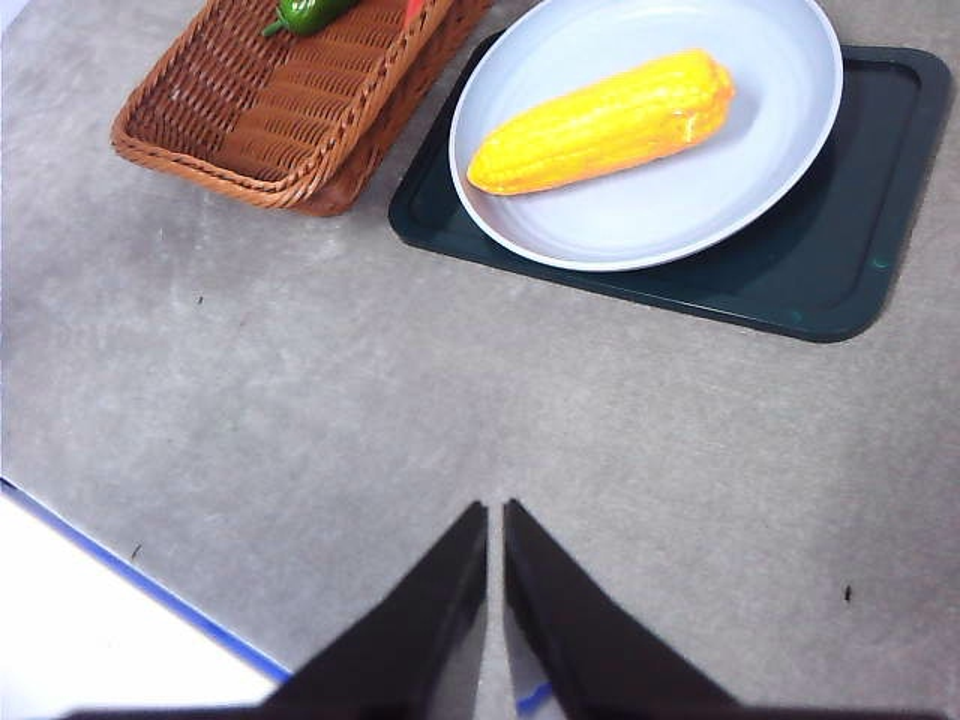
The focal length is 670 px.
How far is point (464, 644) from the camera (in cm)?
8.8
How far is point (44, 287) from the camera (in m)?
0.517
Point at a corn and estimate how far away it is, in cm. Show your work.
Position in the image: (603, 122)
Endpoints: (470, 181), (730, 80)
Apparent size = √((730 − 470)² + (181 − 80)²) = 279 px
Actual size ≈ 13.6 cm
Depth = focal length × actual size / apparent size = 670 × 13.6 / 279 = 32.7 cm
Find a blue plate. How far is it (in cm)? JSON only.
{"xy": [780, 90], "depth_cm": 33.5}
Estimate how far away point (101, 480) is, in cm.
41.4
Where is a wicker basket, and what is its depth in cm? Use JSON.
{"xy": [227, 113], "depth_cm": 51.2}
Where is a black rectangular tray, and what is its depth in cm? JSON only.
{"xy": [839, 224], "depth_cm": 30.9}
